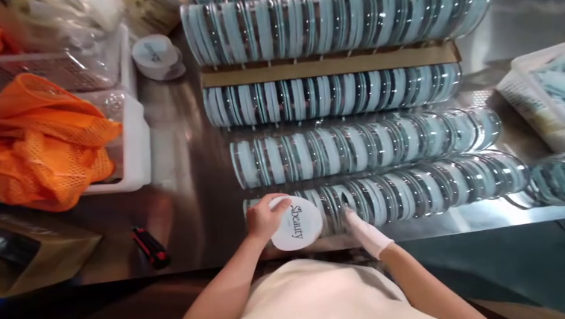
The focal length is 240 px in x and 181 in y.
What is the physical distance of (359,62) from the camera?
0.632 meters

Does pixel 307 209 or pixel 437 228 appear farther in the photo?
pixel 437 228

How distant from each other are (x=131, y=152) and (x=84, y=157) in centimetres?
10.6

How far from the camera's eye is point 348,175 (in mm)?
669

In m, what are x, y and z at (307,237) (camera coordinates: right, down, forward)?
(0.054, 0.225, 0.489)

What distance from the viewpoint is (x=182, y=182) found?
812 millimetres

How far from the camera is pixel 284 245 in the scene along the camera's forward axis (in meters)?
0.485

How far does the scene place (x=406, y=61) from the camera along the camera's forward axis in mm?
634

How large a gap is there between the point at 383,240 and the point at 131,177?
1.821ft

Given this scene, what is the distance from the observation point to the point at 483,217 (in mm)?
618

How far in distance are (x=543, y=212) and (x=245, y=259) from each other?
31.83 inches

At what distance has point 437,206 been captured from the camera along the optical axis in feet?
1.685

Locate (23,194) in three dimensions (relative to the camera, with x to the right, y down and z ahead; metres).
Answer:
(-0.488, 0.090, 0.455)

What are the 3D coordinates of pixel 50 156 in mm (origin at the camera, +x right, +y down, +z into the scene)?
(-461, -5, 492)

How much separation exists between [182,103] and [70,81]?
0.435 metres

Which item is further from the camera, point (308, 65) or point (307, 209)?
point (308, 65)

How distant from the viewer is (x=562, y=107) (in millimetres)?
593

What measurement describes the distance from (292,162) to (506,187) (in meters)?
0.507

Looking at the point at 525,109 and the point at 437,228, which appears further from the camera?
the point at 525,109

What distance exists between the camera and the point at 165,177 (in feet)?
2.373

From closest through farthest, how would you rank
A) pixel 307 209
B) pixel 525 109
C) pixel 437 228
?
pixel 307 209 → pixel 437 228 → pixel 525 109

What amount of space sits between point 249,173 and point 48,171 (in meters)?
0.384

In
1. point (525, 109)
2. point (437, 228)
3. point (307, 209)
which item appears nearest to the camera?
point (307, 209)
